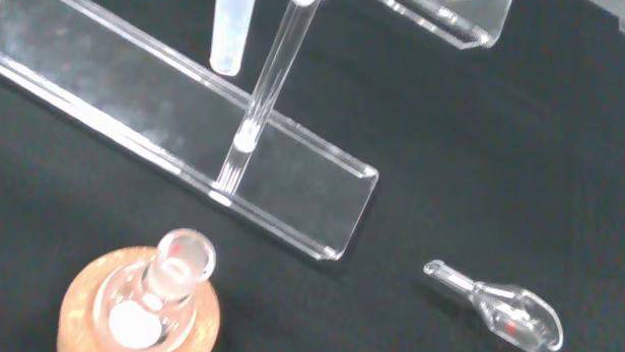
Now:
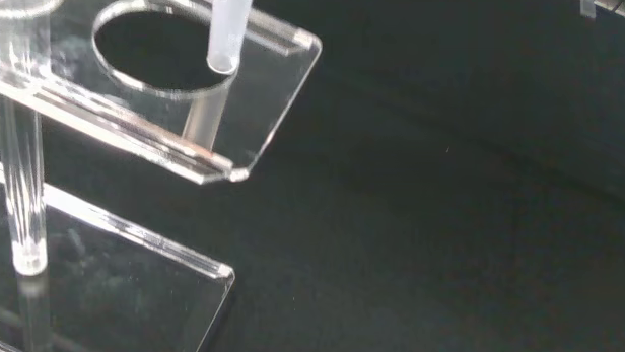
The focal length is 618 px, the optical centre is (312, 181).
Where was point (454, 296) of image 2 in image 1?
[532, 216]
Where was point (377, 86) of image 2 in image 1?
[466, 63]
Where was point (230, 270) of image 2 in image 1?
[375, 172]
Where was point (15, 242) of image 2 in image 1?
[247, 122]
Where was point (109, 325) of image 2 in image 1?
[297, 193]
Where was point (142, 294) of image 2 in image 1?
[316, 178]
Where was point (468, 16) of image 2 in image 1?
[531, 21]
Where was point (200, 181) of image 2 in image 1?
[461, 47]
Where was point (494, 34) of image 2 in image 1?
[552, 37]
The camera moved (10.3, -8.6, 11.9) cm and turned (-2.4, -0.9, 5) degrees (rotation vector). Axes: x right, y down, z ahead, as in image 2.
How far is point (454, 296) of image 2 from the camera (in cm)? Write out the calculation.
Same point in image 1: (532, 216)
Lens distortion: small
With the camera's turn undone = (532, 216) rotated by (2.4, 0.9, -5) degrees = (544, 170)
Shift in y = 170 - 296 = -126 px
Pixels from centre = 170 - 181 = -11 px
Depth = (focal length * move down - pixels from centre * move ahead) / shift = (618 * (-8.6) - (-11) * 11.9) / (-126) = (-5314.8 - (-130.9)) / (-126) = -5183.9 / (-126) = 41.1 cm
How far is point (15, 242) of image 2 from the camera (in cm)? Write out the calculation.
Same point in image 1: (247, 122)
Lens distortion: small
With the camera's turn undone = (247, 122) rotated by (2.4, 0.9, -5) degrees = (250, 101)
Shift in x = 250 - 15 = 235 px
Pixels from centre = 250 - 312 = -62 px
Depth = (focal length * move right - pixels from centre * move ahead) / shift = (618 * 10.3 - (-62) * 11.9) / 235 = (6365.4 - (-737.8)) / 235 = 7103.2 / 235 = 30.2 cm
